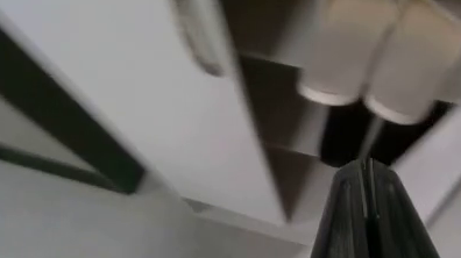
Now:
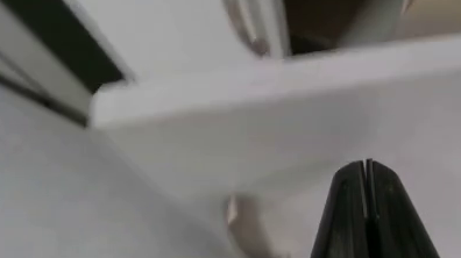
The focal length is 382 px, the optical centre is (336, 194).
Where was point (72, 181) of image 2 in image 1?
[30, 220]
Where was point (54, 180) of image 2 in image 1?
[10, 222]
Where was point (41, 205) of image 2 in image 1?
[0, 248]
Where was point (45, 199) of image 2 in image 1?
[4, 242]
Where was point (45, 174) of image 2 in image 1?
out of view
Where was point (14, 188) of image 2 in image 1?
out of view
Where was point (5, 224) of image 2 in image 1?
out of view
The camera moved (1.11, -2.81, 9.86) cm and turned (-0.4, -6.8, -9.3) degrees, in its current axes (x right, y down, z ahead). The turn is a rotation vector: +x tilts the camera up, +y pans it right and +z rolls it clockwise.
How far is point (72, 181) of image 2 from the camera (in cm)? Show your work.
In image 1: (30, 220)
Lens distortion: small
Corrected for the turn = (30, 220) rotated by (0.4, 6.8, 9.3) degrees = (98, 173)
Shift in x = 98 - 72 = 26 px
Pixels from centre = 98 - 336 = -238 px
Depth = (focal length × move right - pixels from centre × move ahead) / shift = (382 × 1.11 - (-238) × 9.86) / 26 = (424.02 - (-2346.68)) / 26 = 2770.7 / 26 = 106.6 cm
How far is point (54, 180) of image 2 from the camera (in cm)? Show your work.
In image 1: (10, 222)
Lens distortion: small
Corrected for the turn = (10, 222) rotated by (0.4, 6.8, 9.3) degrees = (81, 172)
Shift in x = 81 - 54 = 27 px
Pixels from centre = 81 - 336 = -255 px
Depth = (focal length × move right - pixels from centre × move ahead) / shift = (382 × 1.11 - (-255) × 9.86) / 27 = (424.02 - (-2514.3)) / 27 = 2938.32 / 27 = 108.8 cm
